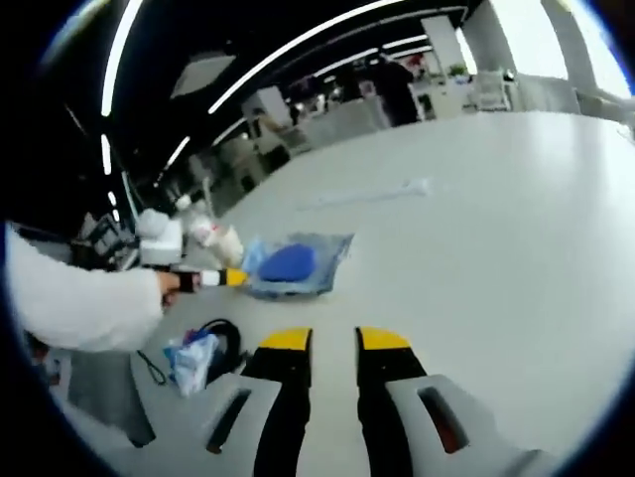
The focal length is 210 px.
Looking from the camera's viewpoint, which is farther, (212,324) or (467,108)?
(467,108)

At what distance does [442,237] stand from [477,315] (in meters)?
0.117

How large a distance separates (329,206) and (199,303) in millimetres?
338

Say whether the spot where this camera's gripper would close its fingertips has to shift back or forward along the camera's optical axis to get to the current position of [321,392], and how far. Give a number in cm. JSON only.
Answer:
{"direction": "forward", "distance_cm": 2.2}

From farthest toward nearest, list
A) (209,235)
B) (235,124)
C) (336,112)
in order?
1. (235,124)
2. (336,112)
3. (209,235)

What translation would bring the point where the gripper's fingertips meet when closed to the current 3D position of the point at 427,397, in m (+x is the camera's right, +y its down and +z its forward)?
(0.020, -0.003, -0.082)

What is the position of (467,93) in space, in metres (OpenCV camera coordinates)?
(1.968, -1.960, 1.987)

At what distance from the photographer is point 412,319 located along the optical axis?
0.174 meters

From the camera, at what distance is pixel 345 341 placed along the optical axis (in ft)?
0.609

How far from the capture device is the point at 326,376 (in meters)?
0.162

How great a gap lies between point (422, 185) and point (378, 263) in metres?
0.191

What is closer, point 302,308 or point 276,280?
point 302,308

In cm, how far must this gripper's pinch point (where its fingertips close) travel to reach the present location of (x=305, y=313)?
12.2

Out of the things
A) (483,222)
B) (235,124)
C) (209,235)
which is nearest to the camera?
(483,222)

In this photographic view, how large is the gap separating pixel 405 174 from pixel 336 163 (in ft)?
1.037

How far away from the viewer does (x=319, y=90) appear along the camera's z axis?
2954mm

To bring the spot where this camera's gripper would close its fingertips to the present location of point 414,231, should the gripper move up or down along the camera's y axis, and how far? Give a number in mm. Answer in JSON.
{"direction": "up", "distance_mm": 58}

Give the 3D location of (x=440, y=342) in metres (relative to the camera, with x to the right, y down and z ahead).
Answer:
(0.095, 0.093, 0.143)

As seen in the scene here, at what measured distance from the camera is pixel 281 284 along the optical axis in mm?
284

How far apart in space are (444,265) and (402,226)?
9.7cm

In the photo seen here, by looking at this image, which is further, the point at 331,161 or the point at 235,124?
the point at 235,124

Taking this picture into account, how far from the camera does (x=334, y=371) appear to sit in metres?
0.163

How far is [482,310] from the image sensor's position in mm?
143

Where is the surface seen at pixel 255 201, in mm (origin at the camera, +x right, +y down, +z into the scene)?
(-271, -117, 744)

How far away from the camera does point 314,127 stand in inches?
42.47

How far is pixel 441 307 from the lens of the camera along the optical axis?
0.169m

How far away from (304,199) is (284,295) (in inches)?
12.16
